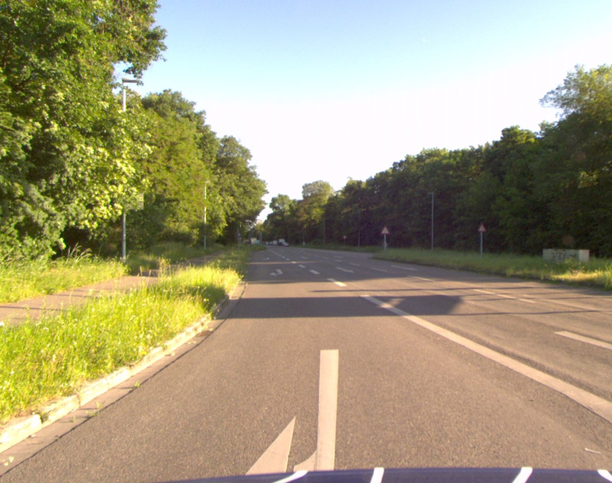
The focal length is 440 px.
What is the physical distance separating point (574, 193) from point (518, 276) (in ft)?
69.3

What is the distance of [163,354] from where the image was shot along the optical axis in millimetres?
6904

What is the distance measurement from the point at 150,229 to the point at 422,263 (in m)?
16.1

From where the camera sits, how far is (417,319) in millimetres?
9159

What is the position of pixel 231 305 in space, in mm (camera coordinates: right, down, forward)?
(-1865, 1767, 12493)

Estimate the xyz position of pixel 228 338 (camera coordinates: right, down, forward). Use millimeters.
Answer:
(-1261, 1741, 8103)

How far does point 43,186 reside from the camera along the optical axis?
15.4 meters

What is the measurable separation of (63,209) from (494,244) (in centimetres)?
4104

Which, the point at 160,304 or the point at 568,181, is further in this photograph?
the point at 568,181

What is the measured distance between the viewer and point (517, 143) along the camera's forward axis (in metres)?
52.5

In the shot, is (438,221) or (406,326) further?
(438,221)

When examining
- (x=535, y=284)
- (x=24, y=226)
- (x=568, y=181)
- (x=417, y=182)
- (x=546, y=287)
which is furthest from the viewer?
(x=417, y=182)

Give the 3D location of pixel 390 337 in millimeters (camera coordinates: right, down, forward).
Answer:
(1582, 1713, 7619)

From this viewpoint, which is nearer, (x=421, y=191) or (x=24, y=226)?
(x=24, y=226)

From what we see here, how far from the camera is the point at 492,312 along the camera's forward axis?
9.53 m

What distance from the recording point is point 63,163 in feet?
49.9

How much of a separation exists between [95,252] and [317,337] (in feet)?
52.9

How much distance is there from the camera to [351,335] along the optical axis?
311 inches

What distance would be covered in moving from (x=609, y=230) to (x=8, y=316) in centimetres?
3562

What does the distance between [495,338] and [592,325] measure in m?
2.28

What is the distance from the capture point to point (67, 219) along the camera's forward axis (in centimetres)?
1630

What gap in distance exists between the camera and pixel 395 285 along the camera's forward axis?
16.0 meters

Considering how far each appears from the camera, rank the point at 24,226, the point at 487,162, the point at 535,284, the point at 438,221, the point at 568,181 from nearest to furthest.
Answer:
the point at 535,284, the point at 24,226, the point at 568,181, the point at 487,162, the point at 438,221
